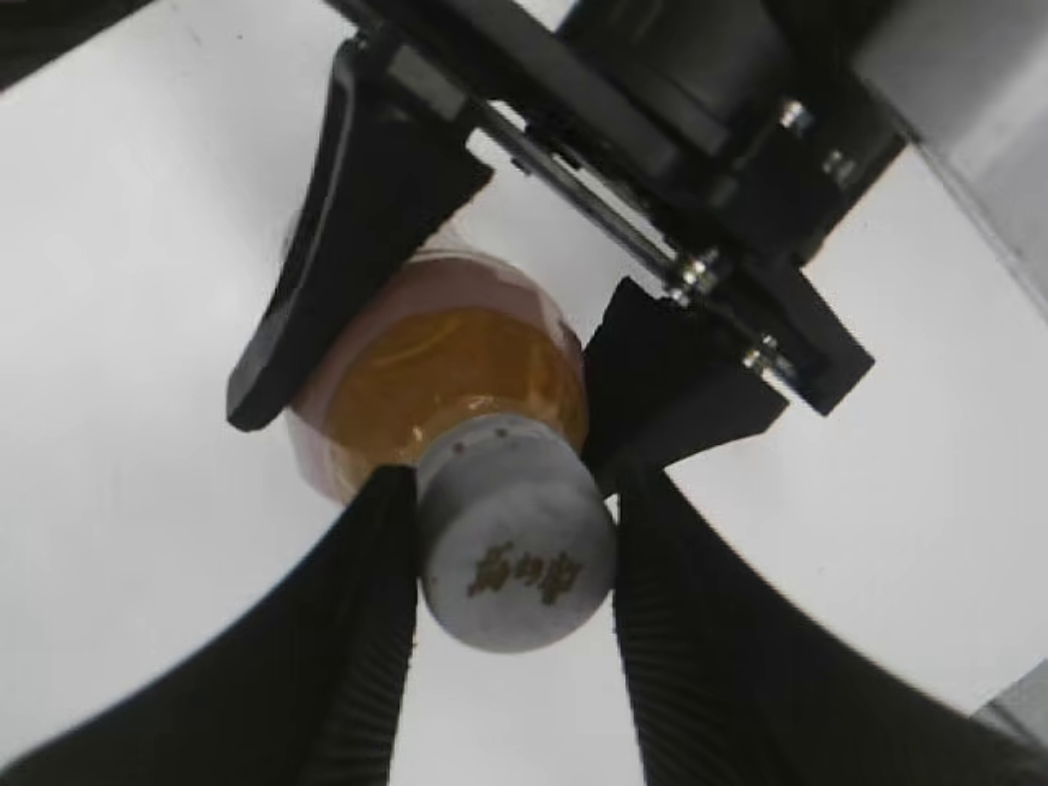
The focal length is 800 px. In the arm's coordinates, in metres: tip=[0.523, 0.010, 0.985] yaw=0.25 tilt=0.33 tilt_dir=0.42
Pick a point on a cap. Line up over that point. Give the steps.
Cap: at (516, 549)
Going straight down, the gripper lands at: (520, 531)
Offset right in the picture ~ -0.004 m
Offset up in the picture ~ 0.005 m, ignoring height (the point only appears below the landing spot because of the viewpoint)
Picture right, in the arm's axes = (cos(yaw), sin(yaw)) = (cos(0.25), sin(0.25)) = (0.969, 0.247)
Picture up, in the arm's axes = (-sin(yaw), cos(yaw)) = (-0.247, 0.969)
Move = offset right * picture right + offset up * picture up = -0.004 * (0.969, 0.247) + 0.005 * (-0.247, 0.969) = (-0.005, 0.004) m
New position = tip + move = (0.523, 0.010) + (-0.005, 0.004) = (0.518, 0.014) m
Length of the move = sqrt((-0.005)**2 + 0.004**2) = 0.006 m
Lined up to begin with (within 0.02 m)? 0.006 < 0.02, so yes
